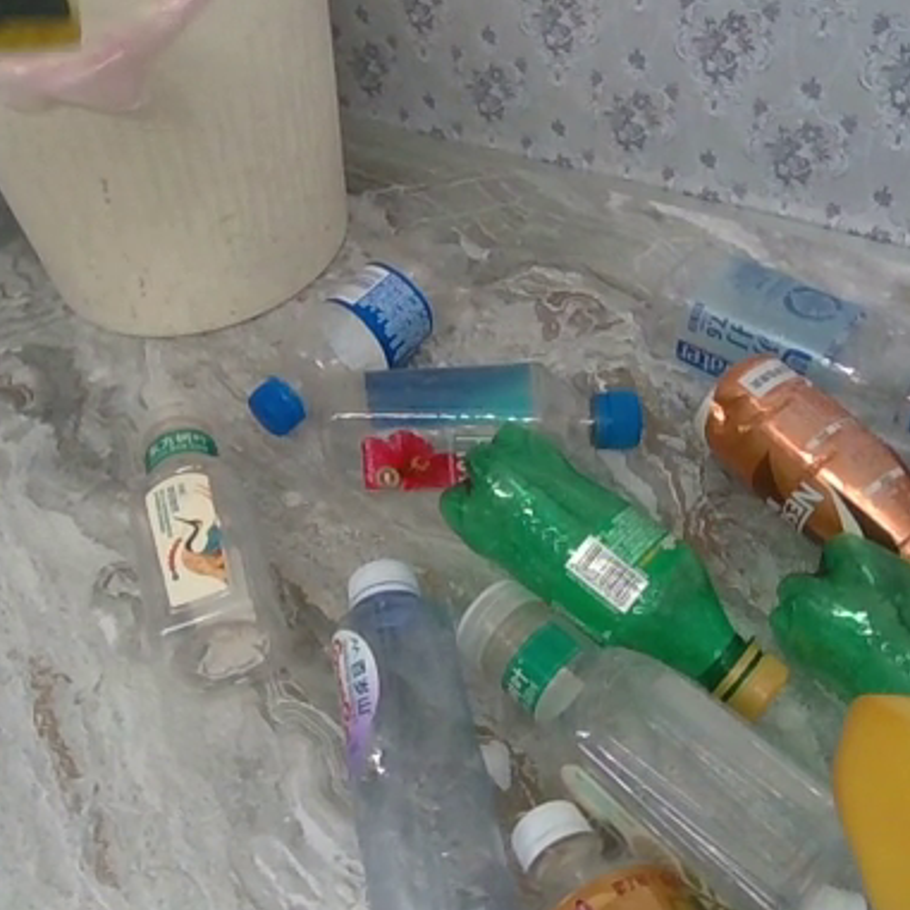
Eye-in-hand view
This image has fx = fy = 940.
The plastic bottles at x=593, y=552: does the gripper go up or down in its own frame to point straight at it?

Down

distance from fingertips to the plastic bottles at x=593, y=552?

Roughly 31.5 cm

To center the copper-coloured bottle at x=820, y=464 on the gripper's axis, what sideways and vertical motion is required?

Right: 20.3 cm, down: 13.3 cm

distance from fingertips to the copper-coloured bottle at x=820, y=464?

Roughly 38.1 cm

